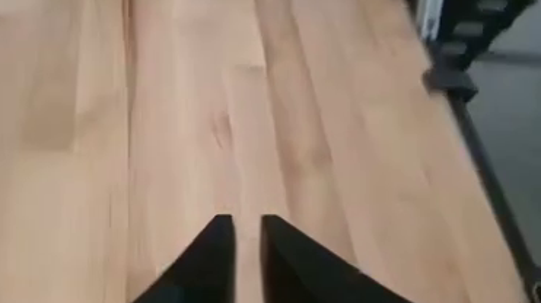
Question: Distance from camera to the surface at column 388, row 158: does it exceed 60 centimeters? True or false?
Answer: false

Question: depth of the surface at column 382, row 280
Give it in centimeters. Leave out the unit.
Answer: 39.8

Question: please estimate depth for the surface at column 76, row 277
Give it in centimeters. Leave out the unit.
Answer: 32.5

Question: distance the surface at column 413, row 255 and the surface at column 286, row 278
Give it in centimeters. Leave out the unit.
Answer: 36.6

